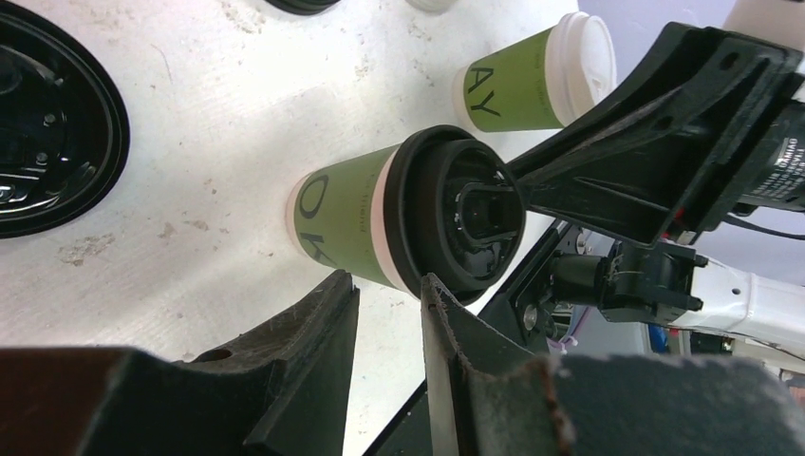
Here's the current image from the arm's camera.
> Suppose the cup gets towed away from the black lid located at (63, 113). Which side of the cup is at the back, left or right?
A: left
B: right
A
> To correct an aim that landed on the black lid when the cup was the target, which way in the image should it move, right or left?
A: left
B: right
B
